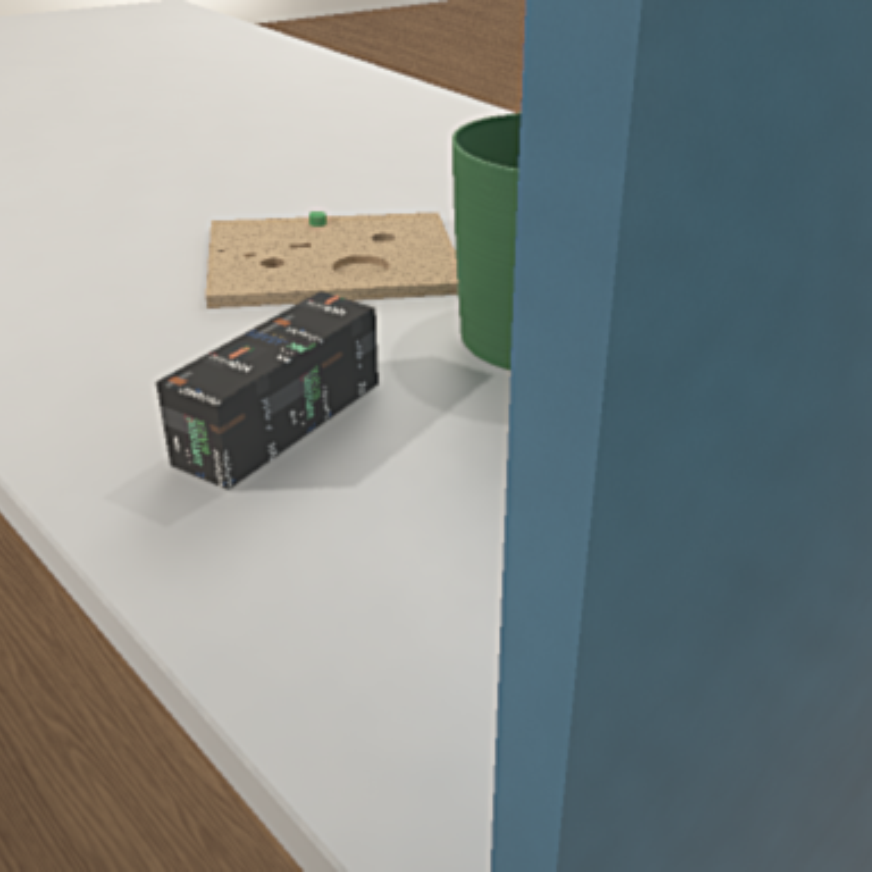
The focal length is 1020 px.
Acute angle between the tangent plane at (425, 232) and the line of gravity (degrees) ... 90 degrees
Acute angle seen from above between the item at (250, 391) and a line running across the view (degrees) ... 57 degrees
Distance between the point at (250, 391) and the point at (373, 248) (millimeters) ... 285 mm
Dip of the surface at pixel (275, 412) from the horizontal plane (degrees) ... 90 degrees
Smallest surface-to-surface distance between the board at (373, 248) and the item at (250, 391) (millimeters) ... 94 mm
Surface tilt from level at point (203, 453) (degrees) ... 90 degrees
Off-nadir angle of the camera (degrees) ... 57 degrees
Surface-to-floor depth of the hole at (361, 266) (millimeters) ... 7 mm
